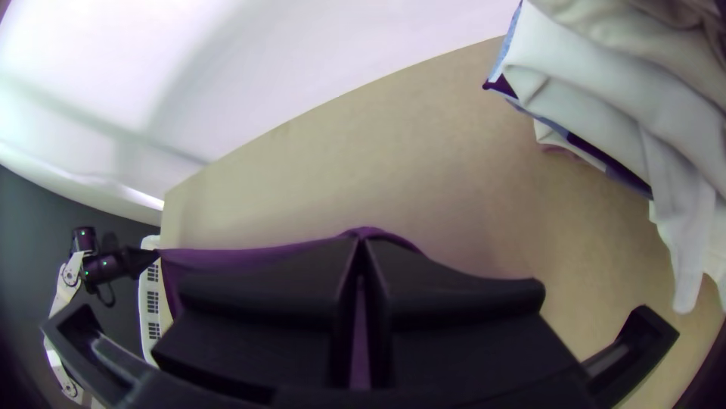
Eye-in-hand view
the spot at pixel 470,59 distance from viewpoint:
0.218 metres
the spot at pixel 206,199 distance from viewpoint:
0.429 metres
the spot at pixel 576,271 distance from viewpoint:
0.125 metres
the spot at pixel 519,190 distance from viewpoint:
0.167 metres
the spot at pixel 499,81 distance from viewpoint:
0.128 metres
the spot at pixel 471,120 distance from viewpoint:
0.203 metres
